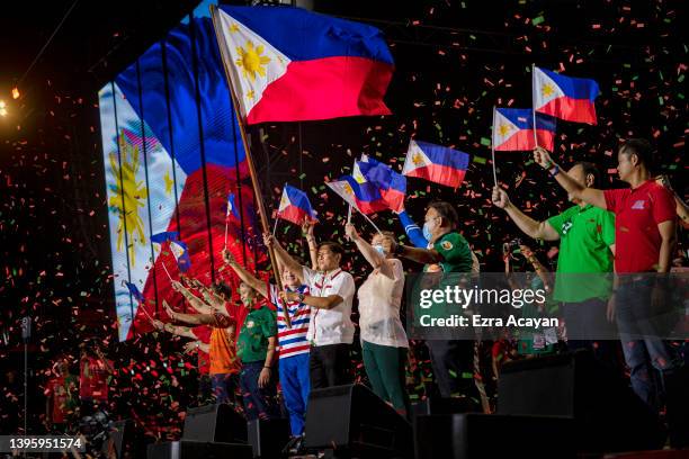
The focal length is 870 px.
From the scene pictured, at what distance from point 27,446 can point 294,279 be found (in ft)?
8.50

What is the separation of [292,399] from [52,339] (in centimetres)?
798

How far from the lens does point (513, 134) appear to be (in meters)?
6.61

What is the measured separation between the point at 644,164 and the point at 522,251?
7.96 ft

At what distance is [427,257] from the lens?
5.04 metres

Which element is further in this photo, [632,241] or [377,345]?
[377,345]

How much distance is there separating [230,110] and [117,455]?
604cm

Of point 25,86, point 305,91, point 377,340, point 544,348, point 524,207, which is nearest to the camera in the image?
point 377,340

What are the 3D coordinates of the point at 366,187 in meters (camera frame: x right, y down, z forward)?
(0.19, -0.36, 7.45)

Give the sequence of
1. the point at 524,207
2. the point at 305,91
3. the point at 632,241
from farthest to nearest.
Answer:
the point at 524,207, the point at 305,91, the point at 632,241

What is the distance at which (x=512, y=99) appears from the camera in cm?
1062

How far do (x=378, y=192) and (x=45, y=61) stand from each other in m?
7.06

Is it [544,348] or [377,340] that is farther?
[544,348]

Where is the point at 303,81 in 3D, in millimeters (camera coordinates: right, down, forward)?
(-317, -1141, 6688)

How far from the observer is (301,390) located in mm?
6285

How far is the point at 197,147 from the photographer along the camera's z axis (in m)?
11.4

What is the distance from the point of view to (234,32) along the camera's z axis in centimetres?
654

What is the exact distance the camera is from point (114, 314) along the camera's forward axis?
40.3ft

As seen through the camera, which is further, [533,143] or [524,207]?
[524,207]

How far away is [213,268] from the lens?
10.5 m

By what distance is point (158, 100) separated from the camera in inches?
472

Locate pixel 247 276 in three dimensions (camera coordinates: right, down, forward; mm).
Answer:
(-774, 372, 6898)

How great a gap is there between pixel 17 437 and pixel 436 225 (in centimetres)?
428
